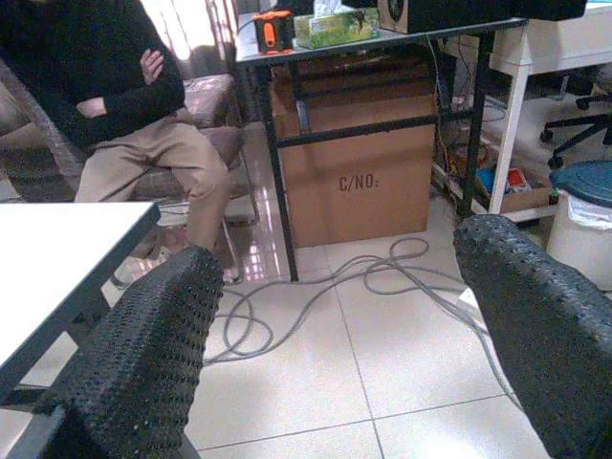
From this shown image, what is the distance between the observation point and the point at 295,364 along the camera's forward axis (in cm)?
103.2

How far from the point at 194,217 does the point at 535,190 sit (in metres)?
1.093

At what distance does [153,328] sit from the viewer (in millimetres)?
65

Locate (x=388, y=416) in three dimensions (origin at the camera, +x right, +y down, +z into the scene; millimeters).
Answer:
(182, 428, 897)

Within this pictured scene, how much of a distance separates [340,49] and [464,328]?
0.801 m

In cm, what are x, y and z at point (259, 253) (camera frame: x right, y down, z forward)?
(-18.4, 8.3, 142.7)

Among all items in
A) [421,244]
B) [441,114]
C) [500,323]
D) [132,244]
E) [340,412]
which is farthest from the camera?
[421,244]

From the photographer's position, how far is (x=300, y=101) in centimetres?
105.8

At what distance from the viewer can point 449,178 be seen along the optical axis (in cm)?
149.4

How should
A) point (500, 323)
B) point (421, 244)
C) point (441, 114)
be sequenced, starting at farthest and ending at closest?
point (421, 244), point (441, 114), point (500, 323)

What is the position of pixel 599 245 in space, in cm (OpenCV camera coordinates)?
(76.5, 3.6, 102.3)

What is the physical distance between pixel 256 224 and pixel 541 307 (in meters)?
1.541

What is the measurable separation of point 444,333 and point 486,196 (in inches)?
20.78

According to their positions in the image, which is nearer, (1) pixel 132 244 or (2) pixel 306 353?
(1) pixel 132 244

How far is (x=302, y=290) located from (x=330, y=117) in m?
0.541

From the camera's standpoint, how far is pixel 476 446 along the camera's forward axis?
824mm

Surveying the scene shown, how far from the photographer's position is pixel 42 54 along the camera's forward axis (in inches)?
38.49

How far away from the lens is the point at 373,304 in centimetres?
117.3

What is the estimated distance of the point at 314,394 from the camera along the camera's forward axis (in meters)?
0.959

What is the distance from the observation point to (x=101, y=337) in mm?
63

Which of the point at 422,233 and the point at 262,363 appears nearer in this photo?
the point at 262,363

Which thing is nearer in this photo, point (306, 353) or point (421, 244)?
point (306, 353)

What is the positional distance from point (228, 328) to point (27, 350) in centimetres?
93.2
